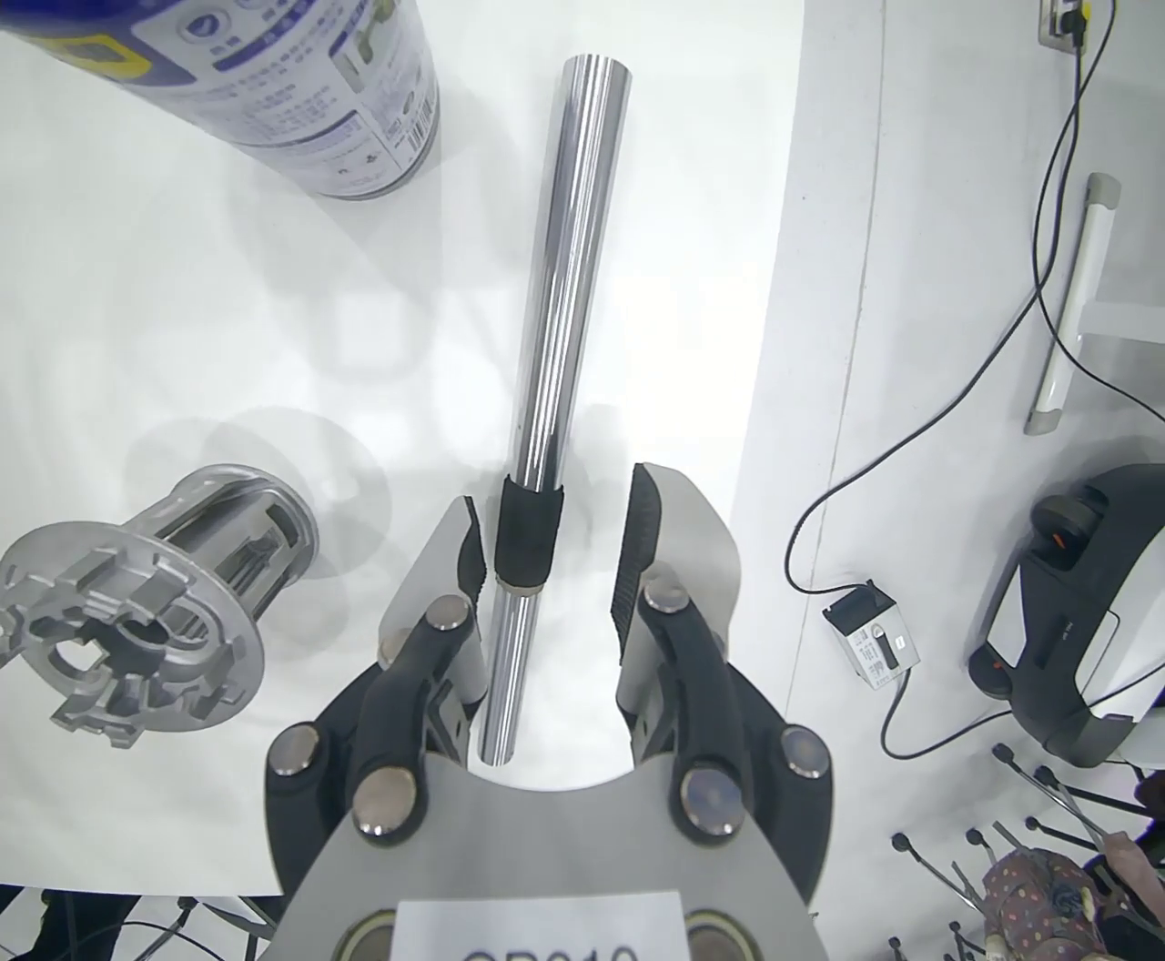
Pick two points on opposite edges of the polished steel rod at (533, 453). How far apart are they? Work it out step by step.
Real span: about 23.6 cm
Endpoints: (484, 764), (598, 55)
Apparent span = sqrt((598 - 484)^2 + (764 - 55)^2) = 718 px
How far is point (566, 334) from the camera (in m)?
0.12
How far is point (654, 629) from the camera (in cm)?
8.0
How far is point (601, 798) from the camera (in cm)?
6.1
